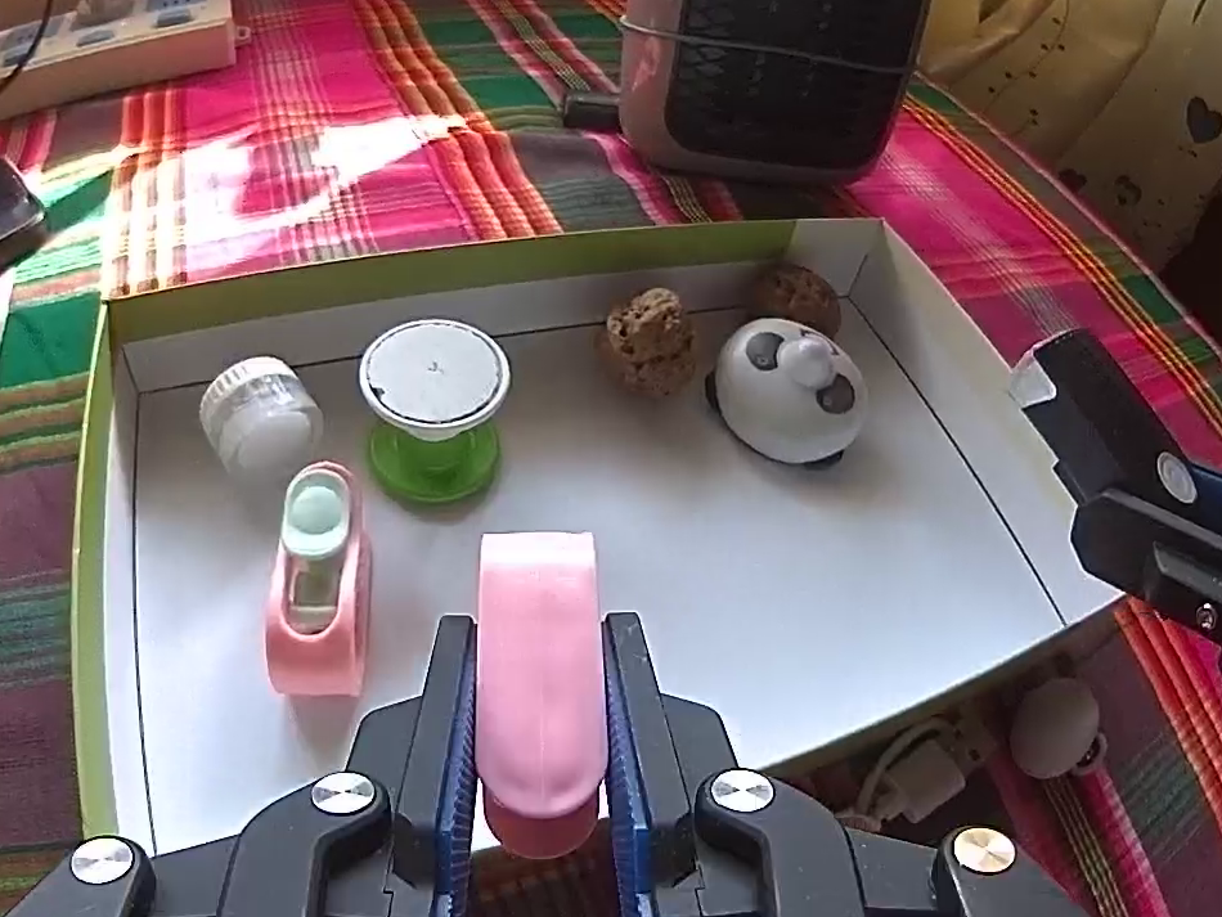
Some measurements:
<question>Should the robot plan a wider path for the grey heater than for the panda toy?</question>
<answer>yes</answer>
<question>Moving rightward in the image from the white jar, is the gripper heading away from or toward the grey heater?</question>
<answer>toward</answer>
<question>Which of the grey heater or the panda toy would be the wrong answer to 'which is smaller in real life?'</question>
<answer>the grey heater</answer>
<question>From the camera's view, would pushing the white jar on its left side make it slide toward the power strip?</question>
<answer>no</answer>
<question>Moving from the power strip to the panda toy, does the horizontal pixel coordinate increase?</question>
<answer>yes</answer>
